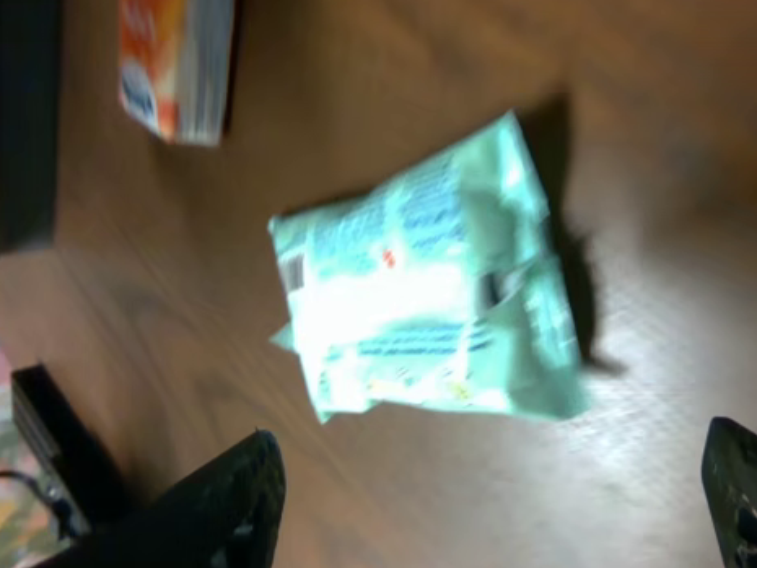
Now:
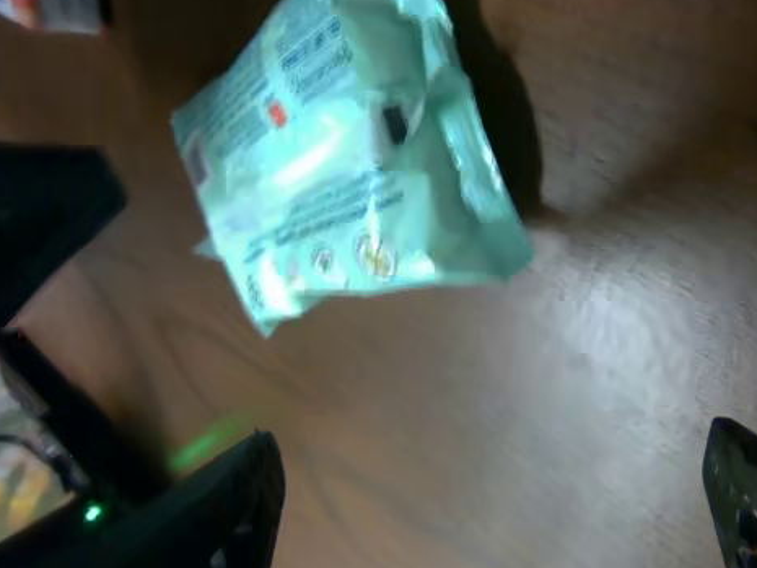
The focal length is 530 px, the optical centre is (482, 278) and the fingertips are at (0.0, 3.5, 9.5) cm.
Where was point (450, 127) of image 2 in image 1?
[535, 295]
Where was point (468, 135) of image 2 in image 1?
[547, 303]
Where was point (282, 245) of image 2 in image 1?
[365, 356]
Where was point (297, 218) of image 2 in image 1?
[385, 339]
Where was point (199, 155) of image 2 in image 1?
[300, 268]
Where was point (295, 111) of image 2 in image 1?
[407, 261]
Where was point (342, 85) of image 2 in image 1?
[454, 252]
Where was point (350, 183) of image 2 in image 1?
[445, 325]
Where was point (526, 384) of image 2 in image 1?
[561, 502]
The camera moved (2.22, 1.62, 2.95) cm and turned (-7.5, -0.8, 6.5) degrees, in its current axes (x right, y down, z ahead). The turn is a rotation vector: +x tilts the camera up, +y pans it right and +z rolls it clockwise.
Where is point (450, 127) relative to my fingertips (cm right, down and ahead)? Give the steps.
Match in image 1: (535, 295)
Lens distortion: small
With the camera's turn undone = (535, 295) rotated by (7.5, 0.8, -6.5) degrees = (540, 219)
Disparity in y = 219 − 127 = 92 px
Pixels from centre = 219 − 278 = -59 px
Depth = (focal length × move down − pixels from centre × move ahead) / disparity = (530 × 1.62 − (-59) × 2.95) / 92 = (858.6 − (-174.05)) / 92 = 1032.65 / 92 = 11.2 cm
Right of the camera = (x − centre x) × depth / focal length = (450 − 482) × 11.2 / 530 = -0.7 cm
Down from the camera = (y − centre y) × depth / focal length = (127 − 278) × 11.2 / 530 = -3.2 cm
From the fingertips = (right, down, depth) − fingertips = (-0.7, -3.2, 11.2) − (0.0, 3.5, 9.5) = (-0.7, -6.7, 1.7) cm
If I closed now, would that point be between the fingertips? no
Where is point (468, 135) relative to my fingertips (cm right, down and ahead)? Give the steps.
Match in image 1: (547, 303)
Lens distortion: small
With the camera's turn undone = (547, 303) rotated by (7.5, 0.8, -6.5) degrees = (553, 226)
Disparity in y = 226 − 135 = 91 px
Pixels from centre = 226 − 278 = -52 px
Depth = (focal length × move down − pixels from centre × move ahead) / disparity = (530 × 1.62 − (-52) × 2.95) / 91 = (858.6 − (-153.4)) / 91 = 1012 / 91 = 11.1 cm
Right of the camera = (x − centre x) × depth / focal length = (468 − 482) × 11.1 / 530 = -0.3 cm
Down from the camera = (y − centre y) × depth / focal length = (135 − 278) × 11.1 / 530 = -3.0 cm
From the fingertips = (right, down, depth) − fingertips = (-0.3, -3.0, 11.1) − (0.0, 3.5, 9.5) = (-0.3, -6.5, 1.6) cm
If I closed now, would that point be between the fingertips? no
